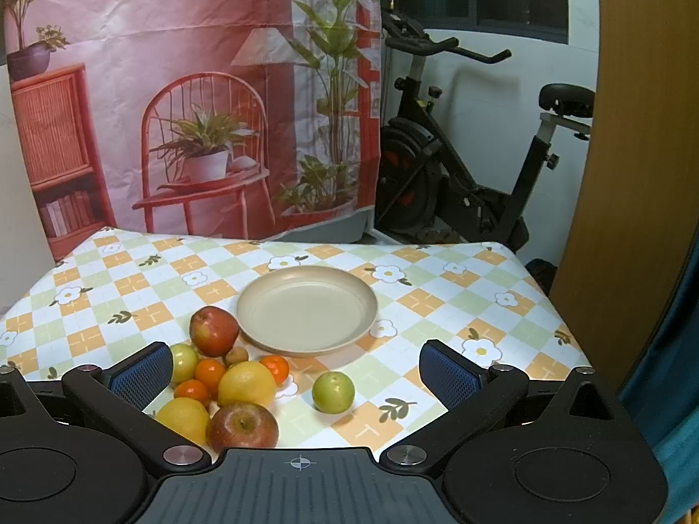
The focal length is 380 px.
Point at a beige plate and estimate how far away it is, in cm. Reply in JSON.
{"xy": [297, 311], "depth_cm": 53.9}
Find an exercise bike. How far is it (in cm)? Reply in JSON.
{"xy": [425, 180], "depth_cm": 143.3}
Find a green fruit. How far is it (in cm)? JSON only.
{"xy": [334, 391], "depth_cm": 36.6}
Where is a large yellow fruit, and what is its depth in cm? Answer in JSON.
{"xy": [246, 382], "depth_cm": 36.8}
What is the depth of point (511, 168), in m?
1.35
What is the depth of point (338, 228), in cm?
153.8
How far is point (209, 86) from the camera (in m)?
1.01
